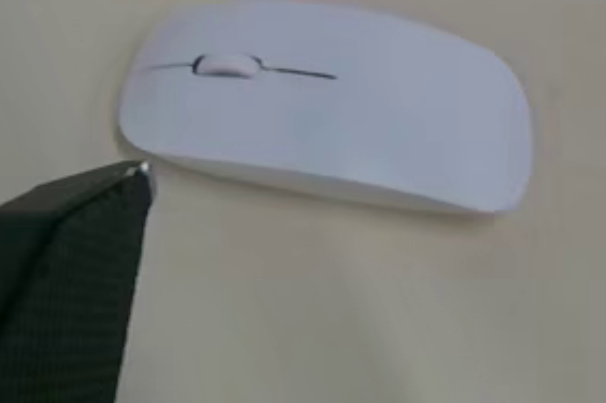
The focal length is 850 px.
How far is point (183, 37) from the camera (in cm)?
23.6
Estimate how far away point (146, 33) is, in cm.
25.0
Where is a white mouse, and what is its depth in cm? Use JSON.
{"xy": [307, 97], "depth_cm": 22.4}
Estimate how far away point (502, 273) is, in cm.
21.3
